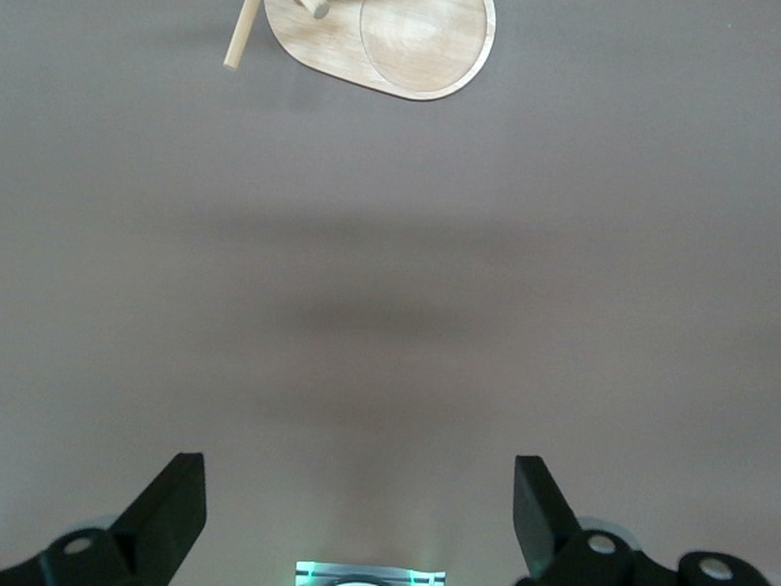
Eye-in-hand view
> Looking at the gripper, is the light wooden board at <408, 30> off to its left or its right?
It's right for the light wooden board at <408, 30>.
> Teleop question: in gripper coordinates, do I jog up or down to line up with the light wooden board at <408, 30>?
It's up in the gripper's frame.
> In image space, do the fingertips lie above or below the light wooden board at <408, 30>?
In the photo, the fingertips are below the light wooden board at <408, 30>.
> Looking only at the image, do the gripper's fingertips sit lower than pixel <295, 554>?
No.
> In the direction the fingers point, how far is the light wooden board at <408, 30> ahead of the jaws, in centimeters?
That'd be 35.1 cm.
